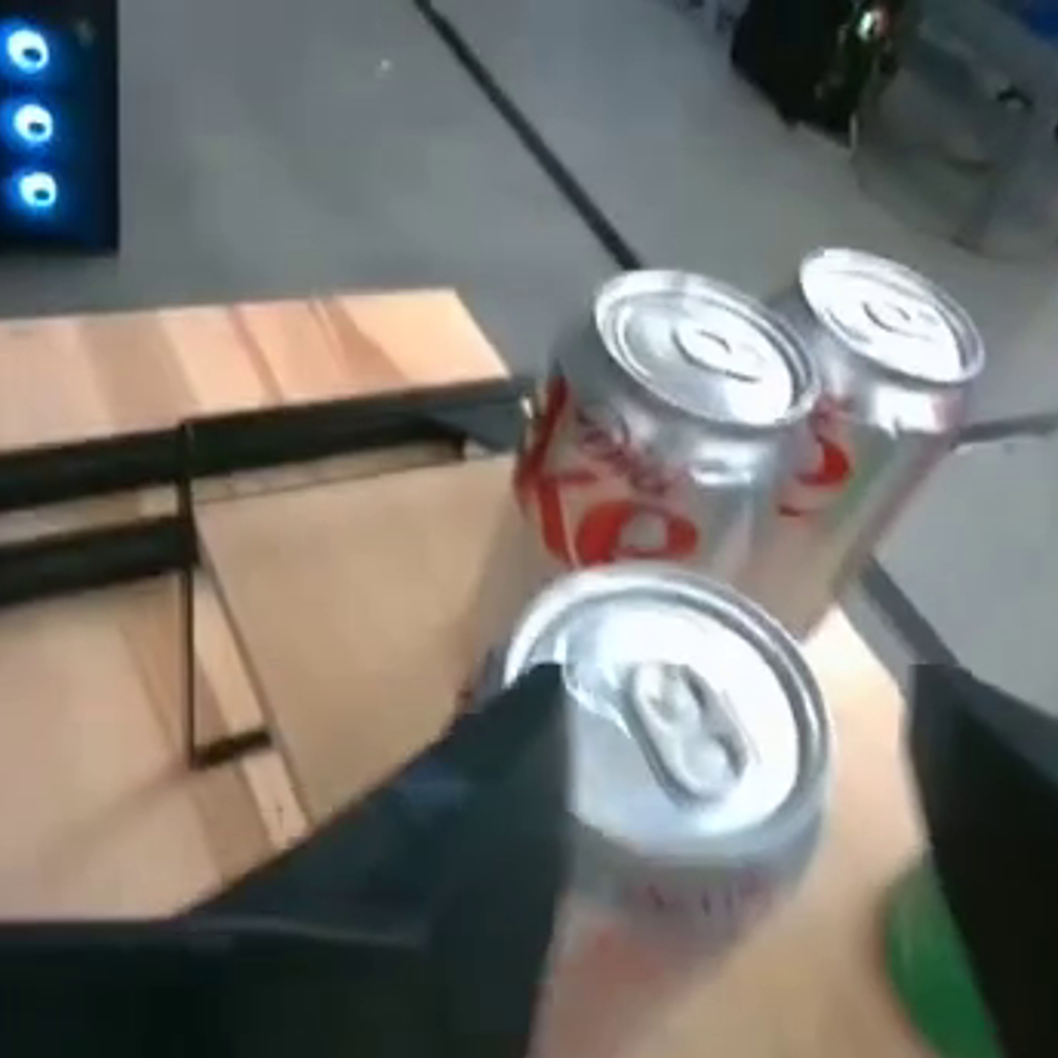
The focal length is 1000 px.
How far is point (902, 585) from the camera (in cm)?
189.3
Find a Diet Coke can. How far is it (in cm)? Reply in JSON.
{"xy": [884, 333], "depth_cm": 25.9}
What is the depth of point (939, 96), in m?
3.330
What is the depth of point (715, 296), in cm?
24.1
